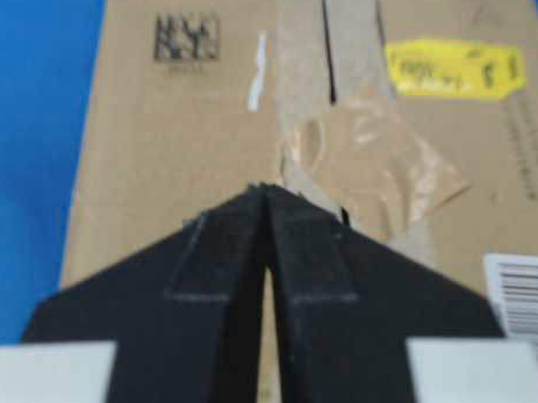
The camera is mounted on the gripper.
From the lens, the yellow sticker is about 33.6 centimetres away.
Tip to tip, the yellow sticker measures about 6.5 centimetres.
